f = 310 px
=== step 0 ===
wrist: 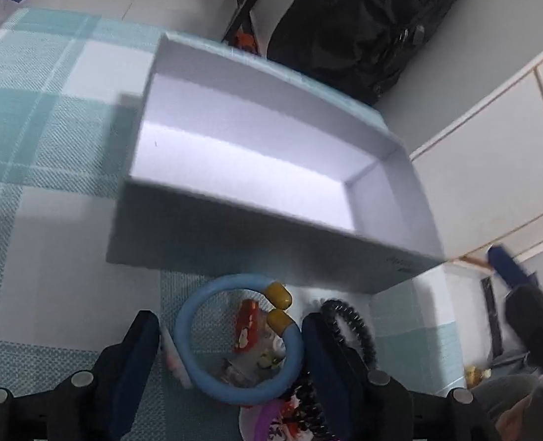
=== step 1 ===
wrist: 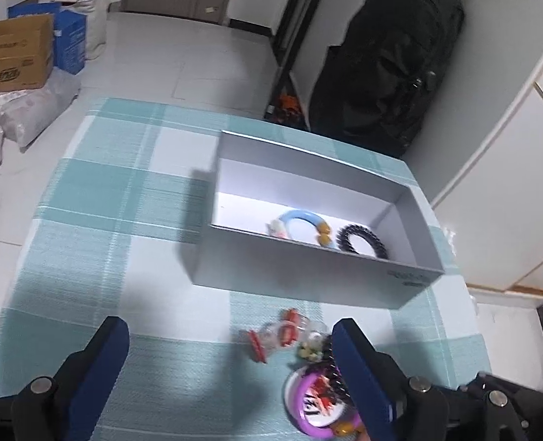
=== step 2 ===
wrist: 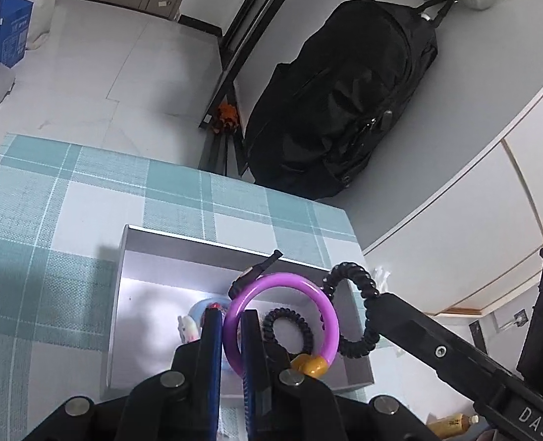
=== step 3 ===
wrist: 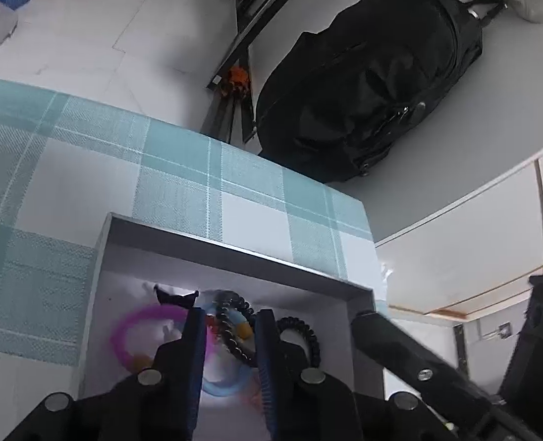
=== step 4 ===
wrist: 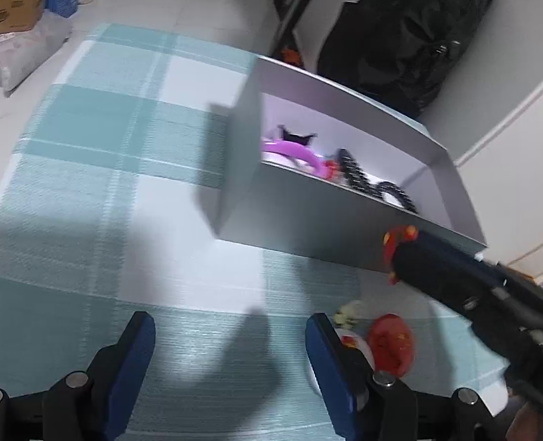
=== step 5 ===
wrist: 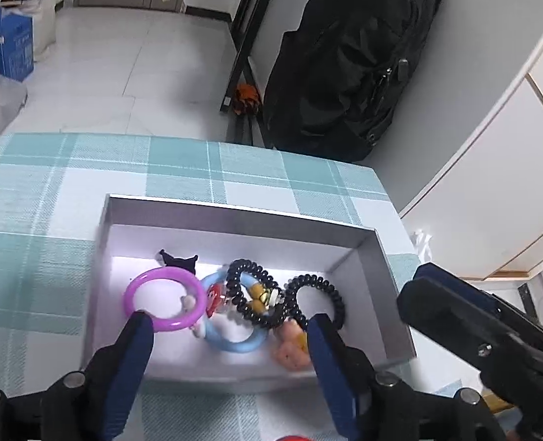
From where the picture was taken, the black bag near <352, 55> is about 394 mm away.
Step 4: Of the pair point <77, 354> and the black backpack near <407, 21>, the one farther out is the black backpack near <407, 21>.
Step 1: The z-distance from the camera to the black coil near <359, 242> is 285 mm.
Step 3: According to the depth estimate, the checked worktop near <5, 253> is 119 mm from the camera.
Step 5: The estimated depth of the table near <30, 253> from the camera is 161 mm.
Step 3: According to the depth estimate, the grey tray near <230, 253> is 151 mm from the camera.
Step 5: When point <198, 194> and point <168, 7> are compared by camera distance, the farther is point <168, 7>.
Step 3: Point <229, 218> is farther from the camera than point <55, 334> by 119 mm.
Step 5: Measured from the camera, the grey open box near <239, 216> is 181 mm away.
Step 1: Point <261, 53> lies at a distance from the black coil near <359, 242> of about 1911 mm.
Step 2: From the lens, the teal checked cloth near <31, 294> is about 153 mm away.
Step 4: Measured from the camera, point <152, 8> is 1092 mm away.
